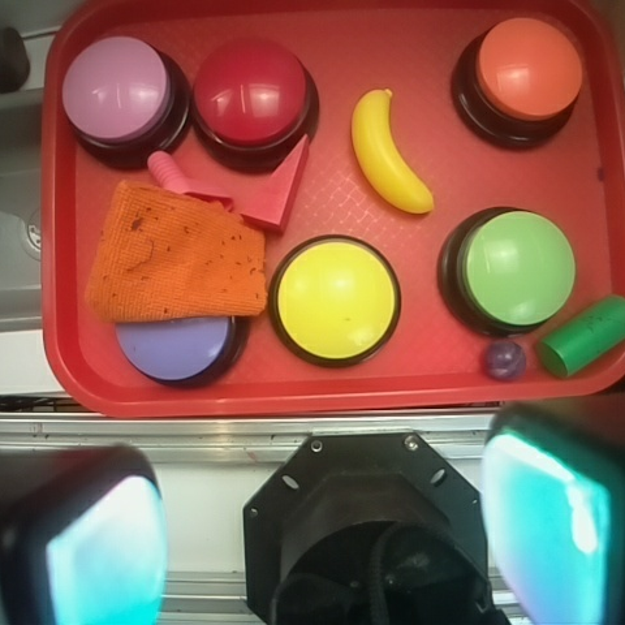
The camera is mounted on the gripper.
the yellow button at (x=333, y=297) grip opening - 0.08 metres
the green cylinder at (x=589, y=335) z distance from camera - 0.27 metres
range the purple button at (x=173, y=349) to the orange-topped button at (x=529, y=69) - 0.29 metres
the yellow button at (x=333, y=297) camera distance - 0.26 metres
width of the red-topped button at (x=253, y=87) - 0.07 metres
